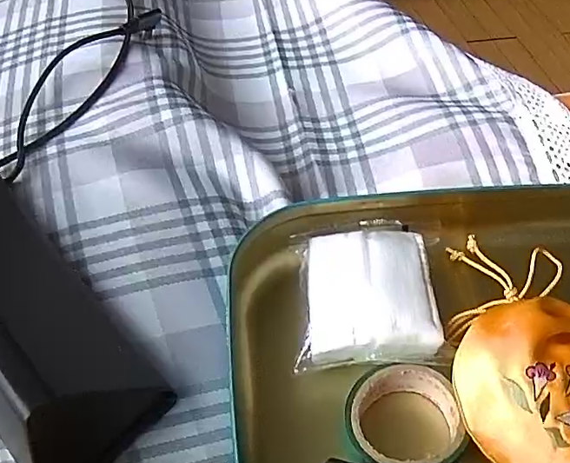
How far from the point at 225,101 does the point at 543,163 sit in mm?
194

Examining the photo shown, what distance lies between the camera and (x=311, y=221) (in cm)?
27.4

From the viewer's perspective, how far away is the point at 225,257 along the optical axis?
0.291m

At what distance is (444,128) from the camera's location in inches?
13.81

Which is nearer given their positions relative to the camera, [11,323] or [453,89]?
[11,323]

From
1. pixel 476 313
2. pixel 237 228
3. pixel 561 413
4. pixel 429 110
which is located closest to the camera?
pixel 561 413

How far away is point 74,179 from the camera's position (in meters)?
0.315

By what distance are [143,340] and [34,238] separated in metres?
0.068

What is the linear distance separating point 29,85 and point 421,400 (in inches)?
11.37

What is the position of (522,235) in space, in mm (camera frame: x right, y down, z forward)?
(106, 0, 280)

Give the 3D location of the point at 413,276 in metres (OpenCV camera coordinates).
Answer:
(0.050, 0.017, 0.252)

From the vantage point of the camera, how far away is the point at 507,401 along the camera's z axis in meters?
0.195

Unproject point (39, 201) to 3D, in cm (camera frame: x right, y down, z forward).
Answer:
(-12.2, -1.9, 30.8)

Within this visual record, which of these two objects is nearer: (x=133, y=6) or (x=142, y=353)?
(x=142, y=353)

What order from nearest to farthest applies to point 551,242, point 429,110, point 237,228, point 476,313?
point 476,313 → point 551,242 → point 237,228 → point 429,110

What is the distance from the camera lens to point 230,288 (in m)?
0.244

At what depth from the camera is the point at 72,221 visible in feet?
0.981

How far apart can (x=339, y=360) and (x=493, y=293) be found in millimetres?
74

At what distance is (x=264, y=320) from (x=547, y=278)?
12.4cm

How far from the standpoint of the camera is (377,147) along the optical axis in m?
0.365

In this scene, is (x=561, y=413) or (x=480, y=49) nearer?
(x=561, y=413)

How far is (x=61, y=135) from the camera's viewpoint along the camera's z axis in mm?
337

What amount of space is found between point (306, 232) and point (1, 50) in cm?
26.3
